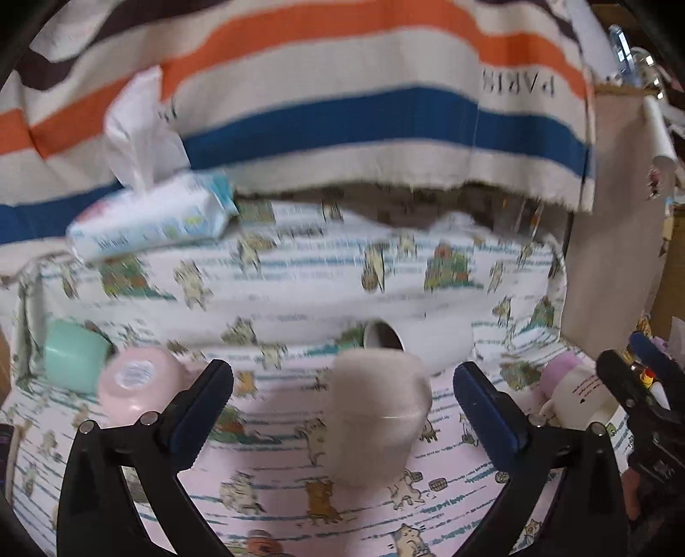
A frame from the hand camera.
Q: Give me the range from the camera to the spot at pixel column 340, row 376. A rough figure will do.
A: About 6in
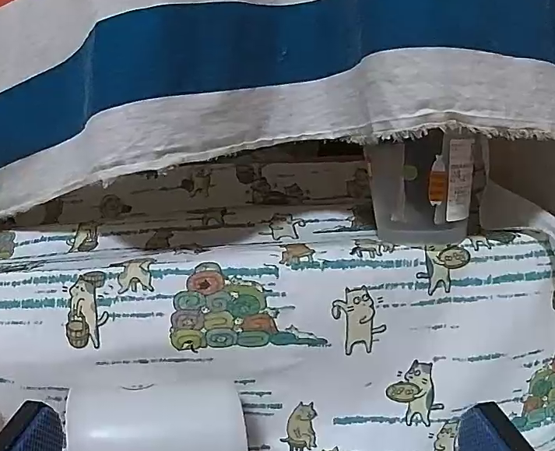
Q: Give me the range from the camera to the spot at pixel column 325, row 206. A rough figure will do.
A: About 18in
